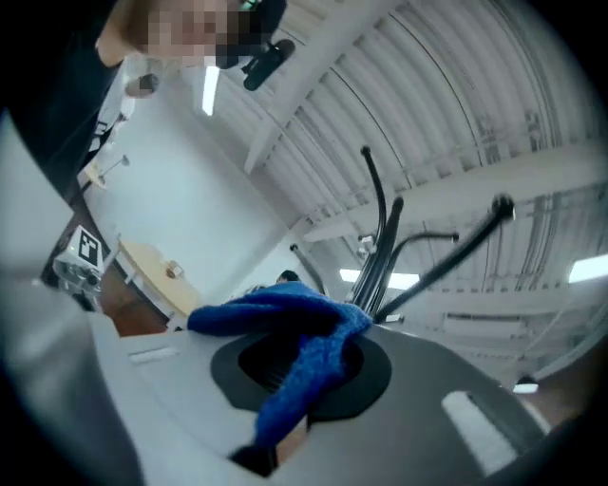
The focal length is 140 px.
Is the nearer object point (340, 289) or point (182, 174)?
point (182, 174)

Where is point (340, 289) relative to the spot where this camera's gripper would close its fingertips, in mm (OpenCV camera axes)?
(838, 1124, 3194)

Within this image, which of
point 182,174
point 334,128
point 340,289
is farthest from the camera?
point 340,289

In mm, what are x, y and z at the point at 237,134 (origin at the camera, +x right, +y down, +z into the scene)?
(-1297, -1996, 2184)

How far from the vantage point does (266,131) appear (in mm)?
1503

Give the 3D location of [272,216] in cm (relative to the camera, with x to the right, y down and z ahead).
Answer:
(-63.6, -44.0, 264.0)

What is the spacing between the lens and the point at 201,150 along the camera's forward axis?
2023 mm

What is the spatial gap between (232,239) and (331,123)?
2199mm

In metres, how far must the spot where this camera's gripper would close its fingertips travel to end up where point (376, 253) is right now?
0.202

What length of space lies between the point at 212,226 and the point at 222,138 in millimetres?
1713

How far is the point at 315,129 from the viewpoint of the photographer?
146.2cm

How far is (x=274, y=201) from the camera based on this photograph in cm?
265.2

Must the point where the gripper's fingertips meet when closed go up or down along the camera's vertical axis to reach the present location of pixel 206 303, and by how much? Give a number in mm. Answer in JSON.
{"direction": "down", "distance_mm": 957}

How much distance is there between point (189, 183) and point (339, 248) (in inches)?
118.62

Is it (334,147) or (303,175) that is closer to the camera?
(334,147)

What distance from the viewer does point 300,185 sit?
2326mm

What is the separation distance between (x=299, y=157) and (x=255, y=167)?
90.1cm

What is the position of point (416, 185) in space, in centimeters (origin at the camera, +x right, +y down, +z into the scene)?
(116.2, -57.5, 123.6)

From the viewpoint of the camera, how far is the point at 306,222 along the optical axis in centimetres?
284.7

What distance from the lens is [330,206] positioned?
7.434 ft

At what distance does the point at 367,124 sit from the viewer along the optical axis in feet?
3.656

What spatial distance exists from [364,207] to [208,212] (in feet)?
7.848

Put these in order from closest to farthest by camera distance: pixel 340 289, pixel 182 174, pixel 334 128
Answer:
pixel 334 128, pixel 182 174, pixel 340 289

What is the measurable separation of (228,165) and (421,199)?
2923mm

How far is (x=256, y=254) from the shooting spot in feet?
8.031

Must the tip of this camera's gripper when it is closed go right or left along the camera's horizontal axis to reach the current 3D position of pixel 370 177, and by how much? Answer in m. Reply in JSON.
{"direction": "right", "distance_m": 0.756}

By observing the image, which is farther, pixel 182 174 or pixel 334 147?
pixel 182 174
